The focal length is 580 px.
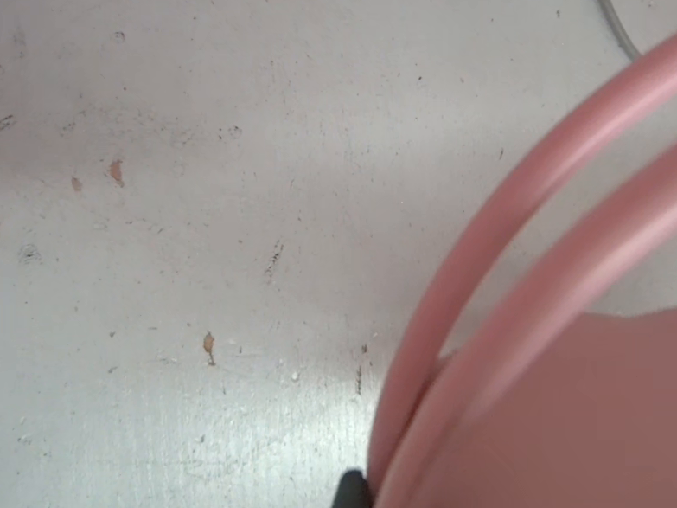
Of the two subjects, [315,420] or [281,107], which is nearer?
[281,107]

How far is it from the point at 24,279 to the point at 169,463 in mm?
76

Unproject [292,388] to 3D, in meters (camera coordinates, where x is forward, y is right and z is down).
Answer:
(0.221, -0.016, 0.044)

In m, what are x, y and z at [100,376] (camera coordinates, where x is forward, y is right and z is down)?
(0.205, -0.078, 0.037)

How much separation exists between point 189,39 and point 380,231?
9.2cm

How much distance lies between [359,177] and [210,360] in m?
0.080

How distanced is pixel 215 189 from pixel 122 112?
38mm

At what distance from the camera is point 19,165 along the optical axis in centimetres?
18.8

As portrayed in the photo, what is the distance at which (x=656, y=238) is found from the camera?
0.050m

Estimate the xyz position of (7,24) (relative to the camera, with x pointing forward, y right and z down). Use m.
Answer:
(0.180, -0.102, -0.067)

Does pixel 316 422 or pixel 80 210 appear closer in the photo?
pixel 80 210

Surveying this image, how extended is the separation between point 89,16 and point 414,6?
11.1cm

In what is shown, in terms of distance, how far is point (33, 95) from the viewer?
0.608ft

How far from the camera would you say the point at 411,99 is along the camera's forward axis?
0.213 metres

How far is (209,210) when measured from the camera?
0.667 feet

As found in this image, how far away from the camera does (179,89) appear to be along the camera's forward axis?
0.194 metres

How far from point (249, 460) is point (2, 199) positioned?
117mm

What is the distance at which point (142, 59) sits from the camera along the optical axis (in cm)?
19.0

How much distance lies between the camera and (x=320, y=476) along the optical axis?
229 millimetres

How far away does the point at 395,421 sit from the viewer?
0.083 meters
